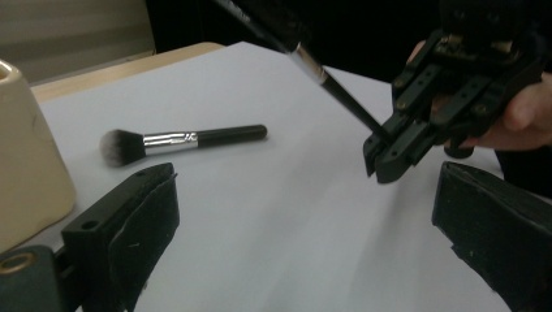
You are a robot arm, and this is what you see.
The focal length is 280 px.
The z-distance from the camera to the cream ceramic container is 7.1 inches.
